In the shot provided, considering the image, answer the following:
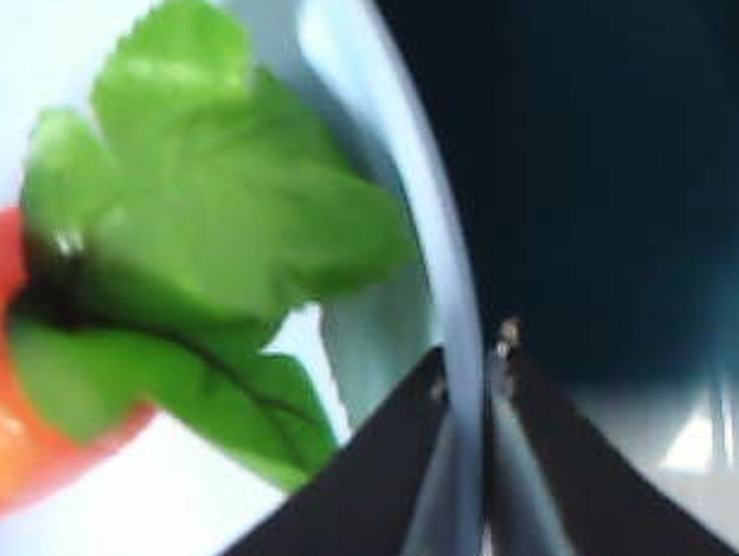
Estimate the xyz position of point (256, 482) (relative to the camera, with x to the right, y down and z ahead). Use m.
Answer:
(-0.018, 0.033, 0.182)

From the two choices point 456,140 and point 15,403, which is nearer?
point 15,403

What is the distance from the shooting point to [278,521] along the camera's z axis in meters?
0.092

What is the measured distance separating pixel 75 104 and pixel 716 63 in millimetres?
104

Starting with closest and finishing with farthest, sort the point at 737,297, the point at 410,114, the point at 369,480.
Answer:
the point at 369,480 → the point at 410,114 → the point at 737,297

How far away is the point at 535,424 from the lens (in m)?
0.108

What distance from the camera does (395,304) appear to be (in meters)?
0.148

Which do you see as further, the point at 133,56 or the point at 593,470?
the point at 133,56

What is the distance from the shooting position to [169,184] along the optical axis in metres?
0.147

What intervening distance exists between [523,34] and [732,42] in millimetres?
36

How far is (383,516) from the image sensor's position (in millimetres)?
92

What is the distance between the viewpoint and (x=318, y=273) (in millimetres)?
137

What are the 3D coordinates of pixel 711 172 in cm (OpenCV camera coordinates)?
(5.7, -1.8, 17.7)

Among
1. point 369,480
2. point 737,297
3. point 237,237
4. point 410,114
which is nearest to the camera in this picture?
point 369,480

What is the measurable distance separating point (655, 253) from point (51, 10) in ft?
0.351

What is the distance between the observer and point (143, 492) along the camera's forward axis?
0.627 ft

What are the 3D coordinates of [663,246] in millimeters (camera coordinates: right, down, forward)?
(50, -5, 183)

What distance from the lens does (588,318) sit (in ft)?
0.625

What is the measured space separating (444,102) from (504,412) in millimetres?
95

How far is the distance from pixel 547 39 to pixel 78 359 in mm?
94

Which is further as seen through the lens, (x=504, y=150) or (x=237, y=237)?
(x=504, y=150)

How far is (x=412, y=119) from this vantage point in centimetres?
12.0
